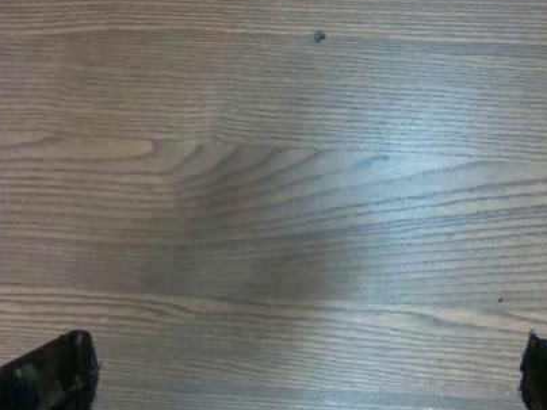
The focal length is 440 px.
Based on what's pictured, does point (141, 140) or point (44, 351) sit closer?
point (44, 351)

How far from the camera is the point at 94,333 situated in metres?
0.37

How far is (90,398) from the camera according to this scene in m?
0.10

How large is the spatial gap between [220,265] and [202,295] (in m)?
0.03

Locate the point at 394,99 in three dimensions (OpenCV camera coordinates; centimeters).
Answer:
(9.6, -8.4, 34.0)

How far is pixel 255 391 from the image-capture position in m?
0.36

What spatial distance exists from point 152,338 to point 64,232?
11.2 centimetres

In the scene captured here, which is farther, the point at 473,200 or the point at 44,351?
the point at 473,200

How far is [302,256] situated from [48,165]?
0.22m

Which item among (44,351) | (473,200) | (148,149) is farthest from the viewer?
(148,149)

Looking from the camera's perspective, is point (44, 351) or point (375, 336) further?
point (375, 336)

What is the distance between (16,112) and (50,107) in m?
0.03

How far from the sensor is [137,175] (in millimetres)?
364

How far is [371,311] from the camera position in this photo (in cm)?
34.7

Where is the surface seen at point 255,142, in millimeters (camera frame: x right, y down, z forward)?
(-14, -49, 353)

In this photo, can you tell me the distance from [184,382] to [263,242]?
0.13 meters

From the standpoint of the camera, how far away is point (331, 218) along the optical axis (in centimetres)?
34.8

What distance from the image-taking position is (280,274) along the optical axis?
1.161ft

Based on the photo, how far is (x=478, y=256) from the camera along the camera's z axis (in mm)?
337

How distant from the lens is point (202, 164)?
1.174 feet

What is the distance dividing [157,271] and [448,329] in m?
0.24

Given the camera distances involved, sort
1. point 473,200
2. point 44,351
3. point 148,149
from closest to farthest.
point 44,351, point 473,200, point 148,149

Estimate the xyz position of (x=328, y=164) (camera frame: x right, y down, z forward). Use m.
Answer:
(0.044, -0.032, 0.347)
